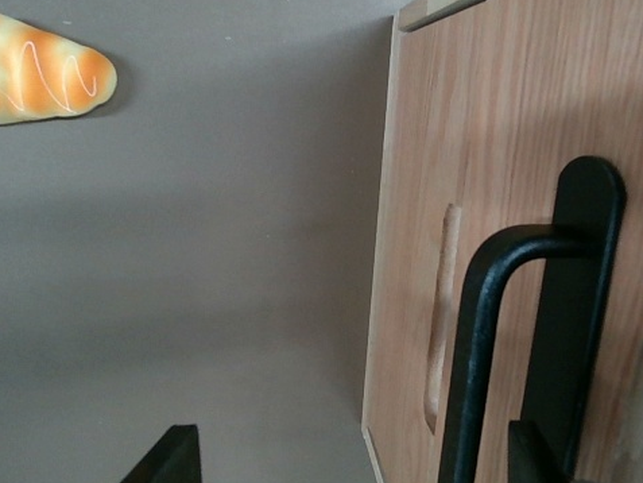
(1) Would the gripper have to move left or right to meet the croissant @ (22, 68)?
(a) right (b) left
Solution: (b)
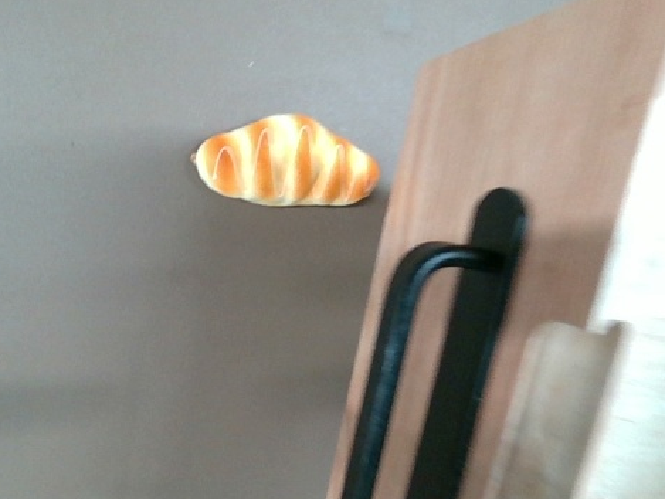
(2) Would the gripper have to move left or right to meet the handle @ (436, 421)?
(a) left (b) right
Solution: (b)
